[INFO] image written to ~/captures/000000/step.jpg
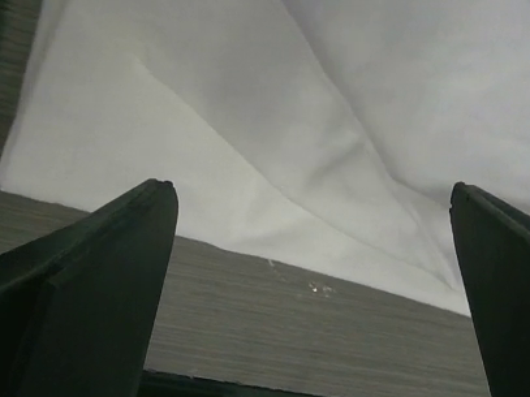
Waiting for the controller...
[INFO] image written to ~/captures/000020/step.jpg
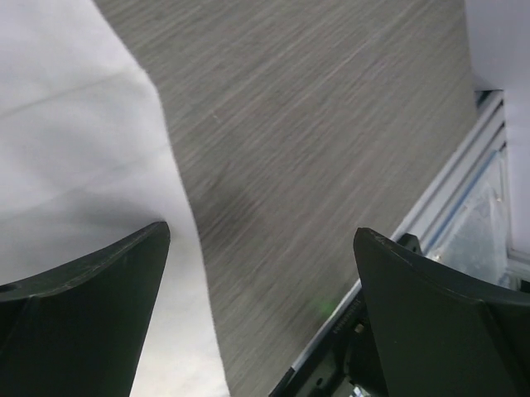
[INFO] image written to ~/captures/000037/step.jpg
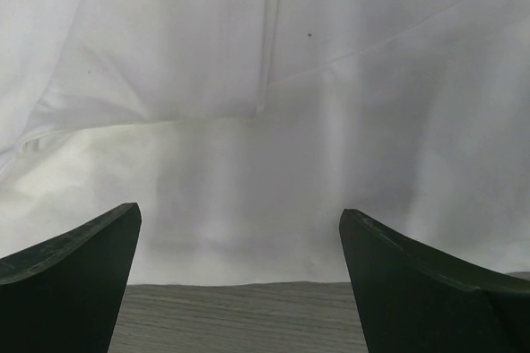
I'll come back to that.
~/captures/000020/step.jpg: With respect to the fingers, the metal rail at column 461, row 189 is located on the right.
